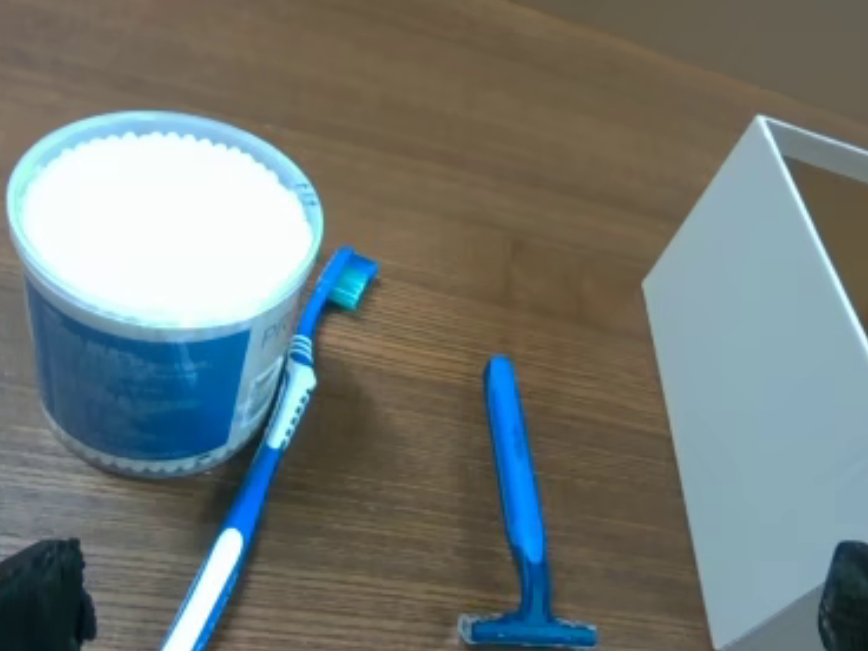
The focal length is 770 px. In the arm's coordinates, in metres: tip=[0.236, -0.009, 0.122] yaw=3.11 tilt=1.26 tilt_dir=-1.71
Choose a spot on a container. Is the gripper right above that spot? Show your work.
Container: pixel (156, 390)
Where the gripper would land: below the picture
Offset right in the picture ≈ -0.055 m
Offset up in the picture ≈ 0.082 m
Picture right, in the arm's axes = (cos(yaw), sin(yaw)) = (cos(3.11), sin(3.11)) = (-1.000, 0.032)
Picture up, in the arm's axes = (-sin(yaw), cos(yaw)) = (-0.032, -1.000)
Move = offset right × picture right + offset up × picture up = -0.055 × (-1.000, 0.032) + 0.082 × (-0.032, -1.000) = (0.052, -0.084) m
New position = tip + move = (0.236, -0.009) + (0.052, -0.084) = (0.288, -0.093) m
Length of the move = √(0.052² + (-0.084)²) = 0.099 m
Lined up (within 0.02 m)? 0.099 ≥ 0.02, so no
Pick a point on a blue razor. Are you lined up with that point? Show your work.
Blue razor: pixel (529, 628)
Where the gripper would land: below the picture
Offset right in the picture ≈ 0.065 m
Offset up in the picture ≈ 0.052 m
Picture right, in the arm's axes = (cos(yaw), sin(yaw)) = (cos(3.11), sin(3.11)) = (-1.000, 0.032)
Picture up, in the arm's axes = (-sin(yaw), cos(yaw)) = (-0.032, -1.000)
Move = offset right × picture right + offset up × picture up = 0.065 × (-1.000, 0.032) + 0.052 × (-0.032, -1.000) = (-0.067, -0.050) m
New position = tip + move = (0.236, -0.009) + (-0.067, -0.050) = (0.169, -0.059) m
Length of the move = √((-0.067)² + (-0.050)²) = 0.084 m
Lined up (within 0.02 m)? 0.084 ≥ 0.02, so no
